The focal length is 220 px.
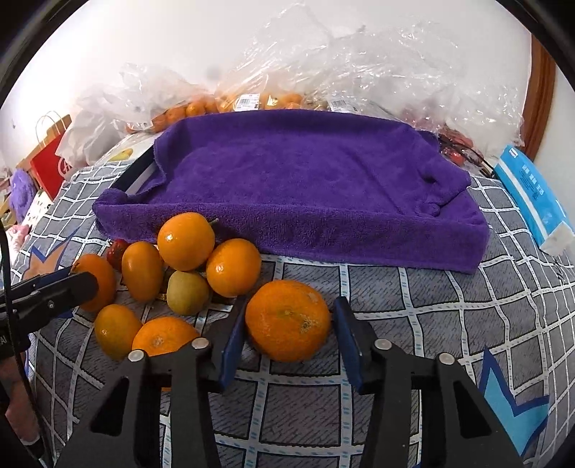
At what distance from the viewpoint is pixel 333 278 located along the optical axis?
13.7cm

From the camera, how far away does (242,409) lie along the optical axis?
0.09 meters

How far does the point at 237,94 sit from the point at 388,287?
406 mm

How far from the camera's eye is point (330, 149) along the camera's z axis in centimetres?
23.8

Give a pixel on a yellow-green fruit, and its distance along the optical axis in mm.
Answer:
(188, 292), 110 mm

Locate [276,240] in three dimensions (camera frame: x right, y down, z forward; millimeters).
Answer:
(-9, -3, 136)

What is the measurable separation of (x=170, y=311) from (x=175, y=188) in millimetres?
132

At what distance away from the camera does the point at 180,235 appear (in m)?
0.10

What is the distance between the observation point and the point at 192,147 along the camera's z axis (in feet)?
0.83

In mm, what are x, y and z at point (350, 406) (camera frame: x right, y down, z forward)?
(29, 79, 85)

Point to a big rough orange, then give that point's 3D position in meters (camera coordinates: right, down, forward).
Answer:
(288, 320), at (-0.002, 0.032, 0.092)

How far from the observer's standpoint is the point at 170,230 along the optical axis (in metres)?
0.11

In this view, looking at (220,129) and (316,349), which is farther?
(220,129)

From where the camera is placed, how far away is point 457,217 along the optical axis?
145 millimetres

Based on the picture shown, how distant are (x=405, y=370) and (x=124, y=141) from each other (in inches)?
22.25

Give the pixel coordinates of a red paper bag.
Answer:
(50, 162)

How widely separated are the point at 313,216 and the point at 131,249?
0.12m

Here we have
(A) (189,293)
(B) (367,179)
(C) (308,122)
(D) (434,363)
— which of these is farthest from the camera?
(C) (308,122)

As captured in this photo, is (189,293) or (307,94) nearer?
(189,293)

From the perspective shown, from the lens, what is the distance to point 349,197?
182 millimetres

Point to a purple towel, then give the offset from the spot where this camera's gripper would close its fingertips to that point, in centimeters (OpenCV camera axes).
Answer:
[309,187], offset (1.5, -8.7, 6.0)
